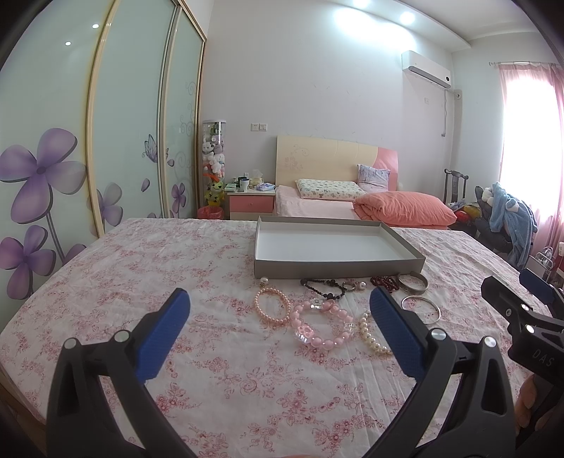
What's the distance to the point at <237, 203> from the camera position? 81.4 inches
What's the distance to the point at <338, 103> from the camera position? 81.8 inches
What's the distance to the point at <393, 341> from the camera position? 3.0 inches
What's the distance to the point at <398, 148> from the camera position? 90.6 inches
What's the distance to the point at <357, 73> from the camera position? 76.1 inches
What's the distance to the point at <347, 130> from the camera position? 86.5 inches
